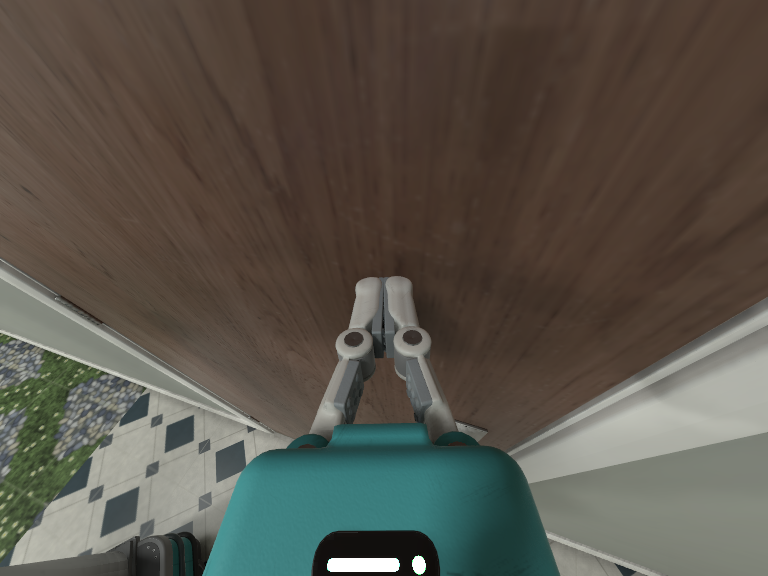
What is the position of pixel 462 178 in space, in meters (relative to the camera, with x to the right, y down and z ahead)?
(0.031, -0.044, 0.110)

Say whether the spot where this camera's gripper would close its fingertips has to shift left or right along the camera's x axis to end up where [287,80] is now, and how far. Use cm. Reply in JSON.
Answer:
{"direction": "left", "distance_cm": 3.6}

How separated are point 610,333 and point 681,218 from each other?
2.96 inches

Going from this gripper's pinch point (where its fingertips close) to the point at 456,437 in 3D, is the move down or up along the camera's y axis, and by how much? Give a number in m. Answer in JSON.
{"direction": "down", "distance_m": 0.029}

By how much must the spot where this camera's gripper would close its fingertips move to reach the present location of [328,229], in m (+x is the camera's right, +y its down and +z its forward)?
(-0.032, -0.041, 0.036)

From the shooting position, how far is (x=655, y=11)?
0.065 metres

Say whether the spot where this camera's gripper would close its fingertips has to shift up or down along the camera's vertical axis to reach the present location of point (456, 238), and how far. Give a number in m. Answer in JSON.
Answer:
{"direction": "up", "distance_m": 0.031}

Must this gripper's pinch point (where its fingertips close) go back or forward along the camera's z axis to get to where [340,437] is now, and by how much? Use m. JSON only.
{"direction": "back", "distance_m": 0.059}

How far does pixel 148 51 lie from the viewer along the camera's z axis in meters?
0.110

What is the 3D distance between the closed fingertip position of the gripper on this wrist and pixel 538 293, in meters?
0.085

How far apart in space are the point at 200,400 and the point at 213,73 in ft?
4.956

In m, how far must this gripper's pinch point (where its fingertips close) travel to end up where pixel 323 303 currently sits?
0.114

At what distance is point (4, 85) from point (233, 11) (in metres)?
0.164

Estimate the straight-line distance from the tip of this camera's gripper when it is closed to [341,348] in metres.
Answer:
0.034

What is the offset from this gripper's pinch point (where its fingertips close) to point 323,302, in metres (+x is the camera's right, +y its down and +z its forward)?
(-0.049, 0.004, 0.102)

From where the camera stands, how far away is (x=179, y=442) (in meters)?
1.331

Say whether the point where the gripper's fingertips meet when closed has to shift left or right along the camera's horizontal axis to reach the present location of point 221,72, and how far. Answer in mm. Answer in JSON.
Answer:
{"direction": "left", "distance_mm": 64}

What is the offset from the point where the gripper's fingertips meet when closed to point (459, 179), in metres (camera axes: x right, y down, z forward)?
(0.030, -0.051, -0.009)

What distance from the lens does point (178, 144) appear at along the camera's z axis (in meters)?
0.142

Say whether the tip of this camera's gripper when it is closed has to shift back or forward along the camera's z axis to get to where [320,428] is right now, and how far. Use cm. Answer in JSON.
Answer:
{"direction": "back", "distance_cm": 4.5}
